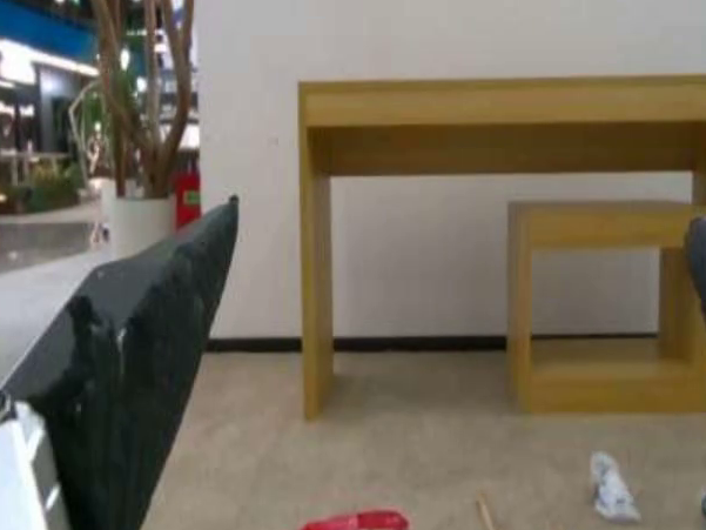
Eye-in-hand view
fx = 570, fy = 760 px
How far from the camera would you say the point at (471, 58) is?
2112 millimeters.
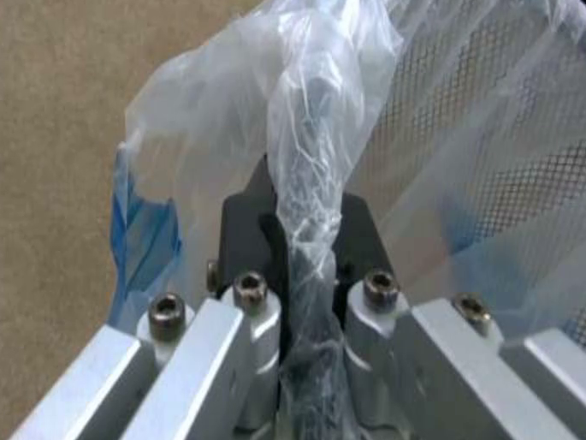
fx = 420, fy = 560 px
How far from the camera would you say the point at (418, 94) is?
194 millimeters.
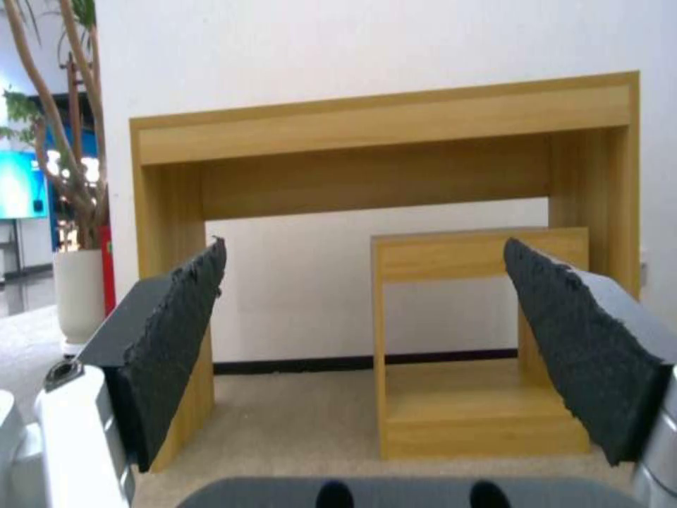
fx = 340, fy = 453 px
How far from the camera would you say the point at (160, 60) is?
1499 millimeters.
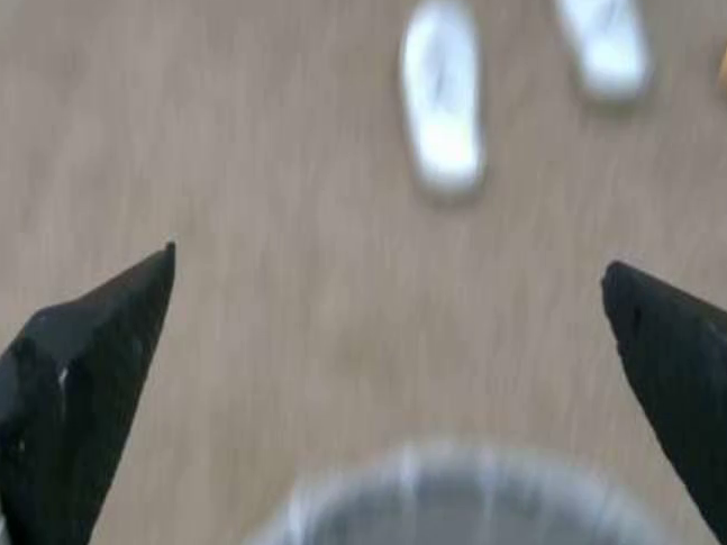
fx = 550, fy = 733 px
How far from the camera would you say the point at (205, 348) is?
510 millimeters.
